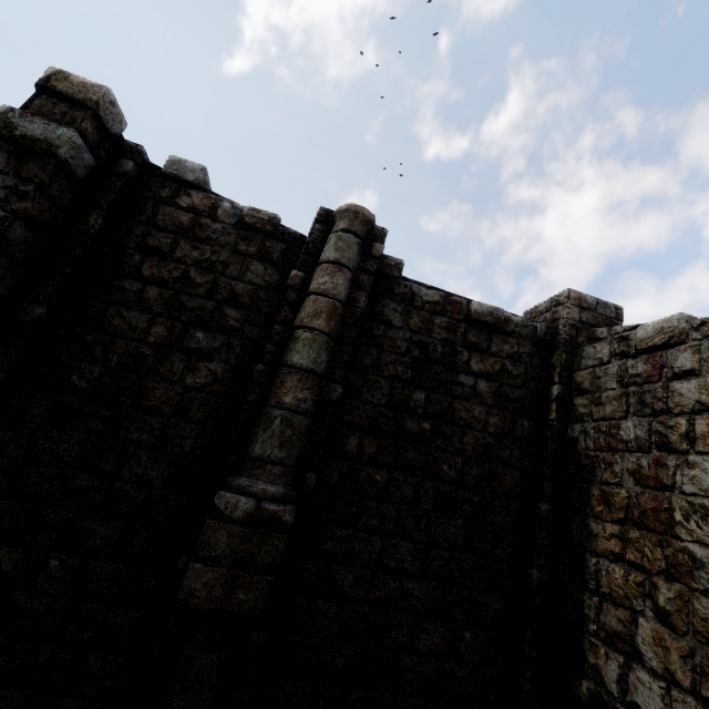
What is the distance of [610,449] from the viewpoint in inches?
203

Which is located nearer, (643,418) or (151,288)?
(643,418)

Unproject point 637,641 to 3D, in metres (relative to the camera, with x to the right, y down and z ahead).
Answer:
(3.23, 3.28, 4.05)

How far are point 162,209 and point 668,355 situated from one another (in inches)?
311

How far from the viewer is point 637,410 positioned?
496 cm

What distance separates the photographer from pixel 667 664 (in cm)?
373

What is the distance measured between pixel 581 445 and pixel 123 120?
8.84 m

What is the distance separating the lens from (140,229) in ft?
18.8

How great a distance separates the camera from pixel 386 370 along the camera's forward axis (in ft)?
19.8

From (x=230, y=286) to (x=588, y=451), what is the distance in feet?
20.6

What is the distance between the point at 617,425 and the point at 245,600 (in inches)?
217

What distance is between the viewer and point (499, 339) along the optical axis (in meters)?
6.61

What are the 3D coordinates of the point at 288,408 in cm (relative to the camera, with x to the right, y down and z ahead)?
(-91, 74, 489)

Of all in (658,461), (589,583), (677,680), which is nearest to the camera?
(677,680)

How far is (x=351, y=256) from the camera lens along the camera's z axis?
584 cm

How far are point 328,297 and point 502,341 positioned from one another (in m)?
3.41

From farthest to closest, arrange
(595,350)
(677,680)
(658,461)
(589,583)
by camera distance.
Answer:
(595,350), (589,583), (658,461), (677,680)

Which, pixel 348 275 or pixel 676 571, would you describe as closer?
pixel 676 571

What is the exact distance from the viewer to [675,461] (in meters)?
4.29

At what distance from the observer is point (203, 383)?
211 inches

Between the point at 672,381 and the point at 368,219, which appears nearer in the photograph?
the point at 672,381

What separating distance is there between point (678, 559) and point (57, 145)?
895 cm

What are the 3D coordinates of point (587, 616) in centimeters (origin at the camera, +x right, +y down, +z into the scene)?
(309, 347, 469)
